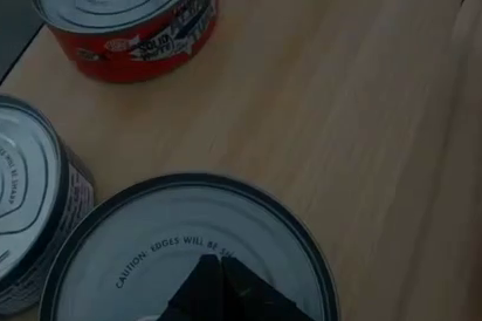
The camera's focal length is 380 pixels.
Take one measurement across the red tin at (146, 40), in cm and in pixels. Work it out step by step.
Real size ≈ 6.9 cm
Opposite edges: (57, 40), (206, 40)
Apparent size = 206 − 57 = 149 px
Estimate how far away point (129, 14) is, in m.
0.156
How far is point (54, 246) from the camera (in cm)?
13.5
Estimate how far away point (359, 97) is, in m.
0.162
